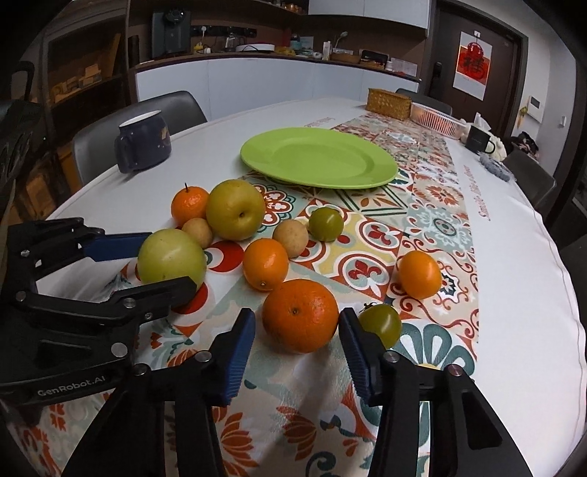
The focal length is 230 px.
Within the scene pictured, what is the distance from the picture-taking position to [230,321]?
0.138 meters

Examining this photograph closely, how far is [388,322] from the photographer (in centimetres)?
11.6

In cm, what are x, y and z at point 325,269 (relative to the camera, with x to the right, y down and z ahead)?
(2.2, 1.3, 17.2)

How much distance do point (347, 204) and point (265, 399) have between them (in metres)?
0.200

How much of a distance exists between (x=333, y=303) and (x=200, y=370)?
0.074 meters

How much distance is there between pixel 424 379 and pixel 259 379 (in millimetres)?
88

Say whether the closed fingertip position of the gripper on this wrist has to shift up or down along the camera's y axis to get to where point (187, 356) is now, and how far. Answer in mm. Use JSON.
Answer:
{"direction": "down", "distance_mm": 27}

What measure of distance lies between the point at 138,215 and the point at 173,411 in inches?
8.23

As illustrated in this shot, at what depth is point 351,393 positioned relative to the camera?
10.9cm

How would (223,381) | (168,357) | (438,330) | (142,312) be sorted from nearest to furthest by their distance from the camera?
(223,381), (142,312), (168,357), (438,330)

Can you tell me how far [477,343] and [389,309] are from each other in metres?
0.098

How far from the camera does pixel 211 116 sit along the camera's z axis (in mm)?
984

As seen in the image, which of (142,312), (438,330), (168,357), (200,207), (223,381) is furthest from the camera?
(200,207)

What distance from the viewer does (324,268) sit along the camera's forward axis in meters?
0.173

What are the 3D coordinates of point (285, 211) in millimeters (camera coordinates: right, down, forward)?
(-11, -41, 222)

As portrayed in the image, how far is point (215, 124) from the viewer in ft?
1.548

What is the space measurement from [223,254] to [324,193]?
0.438 feet

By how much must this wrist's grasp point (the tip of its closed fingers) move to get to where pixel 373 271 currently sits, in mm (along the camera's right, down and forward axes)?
(60, -21, 44)

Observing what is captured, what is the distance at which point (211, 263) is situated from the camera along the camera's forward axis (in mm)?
171

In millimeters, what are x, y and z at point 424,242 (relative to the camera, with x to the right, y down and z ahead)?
(128, -10, 202)

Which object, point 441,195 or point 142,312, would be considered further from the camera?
point 441,195

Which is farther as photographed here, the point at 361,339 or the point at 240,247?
the point at 240,247

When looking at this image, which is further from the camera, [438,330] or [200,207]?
[200,207]

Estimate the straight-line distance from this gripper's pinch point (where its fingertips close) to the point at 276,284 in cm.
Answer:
2.6

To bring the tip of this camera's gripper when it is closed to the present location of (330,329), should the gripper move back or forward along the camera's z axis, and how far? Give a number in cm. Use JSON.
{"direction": "back", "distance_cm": 1.9}

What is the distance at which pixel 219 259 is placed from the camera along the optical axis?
0.569 feet

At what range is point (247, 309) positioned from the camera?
116 millimetres
